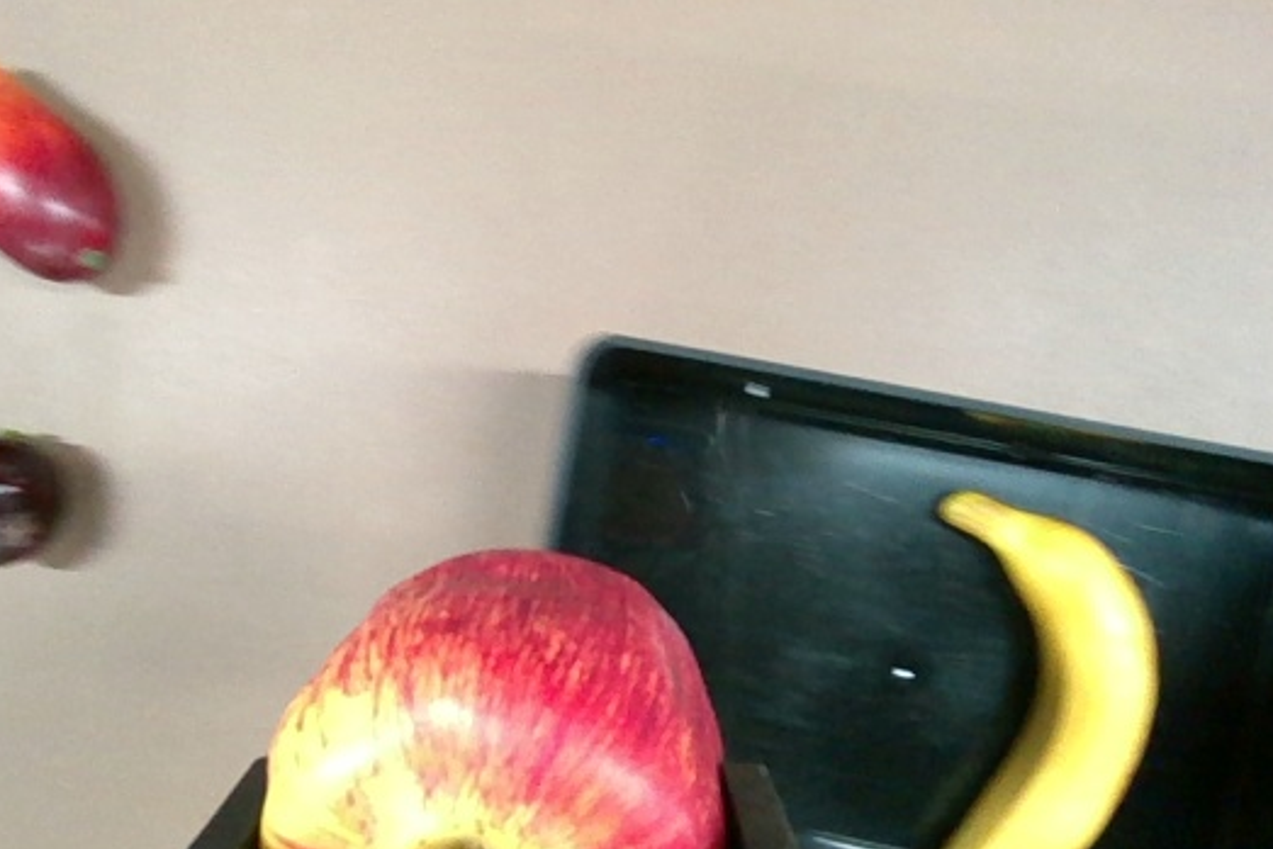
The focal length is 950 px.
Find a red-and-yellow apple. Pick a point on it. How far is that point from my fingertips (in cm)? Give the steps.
Where the fingertips would meet: pixel (508, 831), depth ≈ 16.4 cm
Red-and-yellow apple: pixel (495, 794), depth ≈ 12.2 cm
Forward = object depth - fingertip depth = 12.2 - 16.4 = -4.2 cm
Right of the fingertips ≈ 0.1 cm
Down from the fingertips ≈ -2.1 cm
Total distance = √(forward² + right² + down²) = √((-4.2)² + 0.1² + (-2.1)²) = 4.7 cm
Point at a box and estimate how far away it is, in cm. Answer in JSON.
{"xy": [755, 563], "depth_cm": 42.5}
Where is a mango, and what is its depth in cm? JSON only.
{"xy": [8, 156], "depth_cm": 39.5}
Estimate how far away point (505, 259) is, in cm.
43.1
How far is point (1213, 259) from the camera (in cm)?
40.0
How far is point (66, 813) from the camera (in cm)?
47.0
